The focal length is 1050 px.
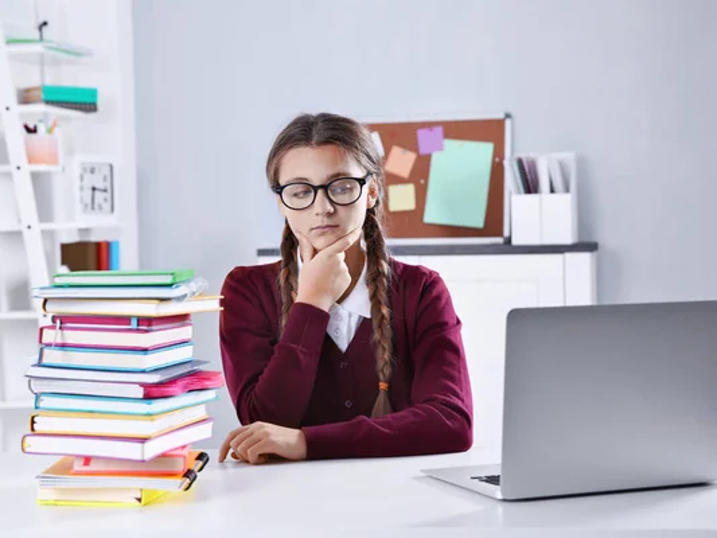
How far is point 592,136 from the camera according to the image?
12.8ft

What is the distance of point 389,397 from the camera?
1.88 meters

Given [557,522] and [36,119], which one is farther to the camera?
[36,119]

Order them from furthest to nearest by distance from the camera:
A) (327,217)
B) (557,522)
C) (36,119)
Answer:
1. (36,119)
2. (327,217)
3. (557,522)

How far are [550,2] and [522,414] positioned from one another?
3.01 meters

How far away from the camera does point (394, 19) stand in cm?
406

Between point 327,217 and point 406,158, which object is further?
point 406,158

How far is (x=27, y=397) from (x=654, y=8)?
2.67 m

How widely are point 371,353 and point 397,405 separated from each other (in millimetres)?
111

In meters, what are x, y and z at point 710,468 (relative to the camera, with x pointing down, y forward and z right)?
(0.25, 1.31, 0.44)

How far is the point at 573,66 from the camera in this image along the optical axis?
12.8ft

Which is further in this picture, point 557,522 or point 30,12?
point 30,12

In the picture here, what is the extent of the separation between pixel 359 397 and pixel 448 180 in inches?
85.8

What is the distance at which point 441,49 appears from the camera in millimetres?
4023

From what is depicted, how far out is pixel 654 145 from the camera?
3853 millimetres

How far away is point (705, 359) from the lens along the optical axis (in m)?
1.26

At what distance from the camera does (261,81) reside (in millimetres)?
4184

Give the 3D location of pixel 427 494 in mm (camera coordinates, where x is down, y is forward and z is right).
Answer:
(274, 1280, 84)

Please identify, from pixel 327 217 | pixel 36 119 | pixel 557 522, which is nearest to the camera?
pixel 557 522

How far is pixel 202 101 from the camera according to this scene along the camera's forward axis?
424cm

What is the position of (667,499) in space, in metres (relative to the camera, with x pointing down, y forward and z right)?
(0.27, 1.25, 0.37)

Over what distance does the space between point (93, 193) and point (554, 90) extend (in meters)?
1.76

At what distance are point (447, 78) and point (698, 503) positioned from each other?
117 inches
